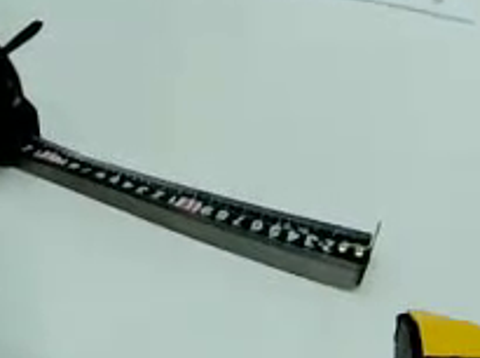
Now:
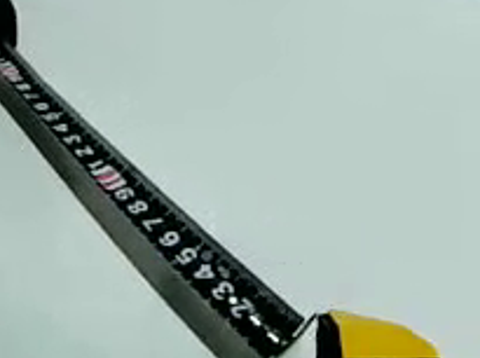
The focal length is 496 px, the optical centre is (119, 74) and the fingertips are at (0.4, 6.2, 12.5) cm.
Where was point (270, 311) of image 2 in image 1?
[351, 237]
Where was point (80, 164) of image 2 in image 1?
[162, 207]
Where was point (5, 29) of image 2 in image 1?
[31, 125]
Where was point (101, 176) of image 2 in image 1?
[183, 206]
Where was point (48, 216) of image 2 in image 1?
[154, 251]
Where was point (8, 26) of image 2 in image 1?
[32, 123]
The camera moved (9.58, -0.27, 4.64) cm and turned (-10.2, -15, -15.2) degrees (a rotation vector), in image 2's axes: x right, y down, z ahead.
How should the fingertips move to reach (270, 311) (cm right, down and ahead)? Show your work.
In image 1: (351, 237)
Lens distortion: large, but it has little effect on this depth
Without the rotation = (351, 237) rotated by (10.2, 15, 15.2) degrees = (466, 240)
Parallax in x = 466 - 270 = 196 px
Pixels from centre = 466 - 119 = 347 px
Depth = (focal length * move right - pixels from centre * move ahead) / parallax = (496 * 9.58 - 347 * 4.64) / 196 = (4751.68 - 1610.08) / 196 = 3141.6 / 196 = 16.0 cm
Right of the camera ~ 5.5 cm
Down from the camera ~ 8.6 cm
Offset = (right, down, depth) - fingertips = (5.5, 8.6, 16.0) - (0.4, 6.2, 12.5) = (5.1, 2.4, 3.5) cm
Would the fingertips close on that exact spot? no
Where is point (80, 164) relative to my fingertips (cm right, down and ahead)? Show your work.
In image 1: (162, 207)
Lens distortion: small
Without the rotation = (162, 207) rotated by (10.2, 15, 15.2) degrees = (268, 145)
Parallax in x = 268 - 80 = 188 px
Pixels from centre = 268 - 119 = 149 px
Depth = (focal length * move right - pixels from centre * move ahead) / parallax = (496 * 9.58 - 149 * 4.64) / 188 = (4751.68 - 691.36) / 188 = 4060.32 / 188 = 21.6 cm
Right of the camera = (x - centre x) * depth / focal length = (80 - 119) * 21.6 / 496 = -1.7 cm
Down from the camera = (y - centre y) * depth / focal length = (164 - 74) * 21.6 / 496 = 3.9 cm
Offset = (right, down, depth) - fingertips = (-1.7, 3.9, 21.6) - (0.4, 6.2, 12.5) = (-2.1, -2.3, 9.1) cm
Would the fingertips close on that exact spot? no
